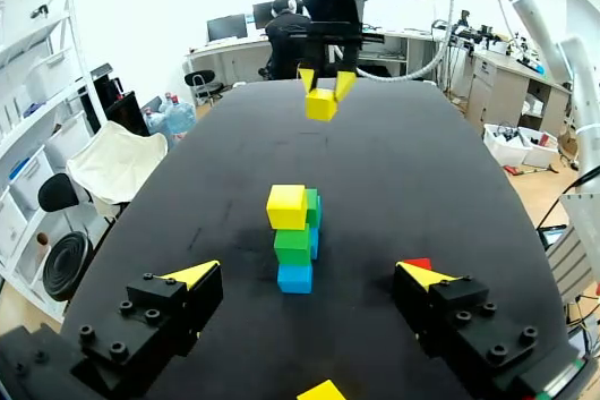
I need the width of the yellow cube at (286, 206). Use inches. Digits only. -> 1.4
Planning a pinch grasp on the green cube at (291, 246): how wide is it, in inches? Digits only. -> 1.2
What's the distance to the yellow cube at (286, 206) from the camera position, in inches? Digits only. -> 8.0
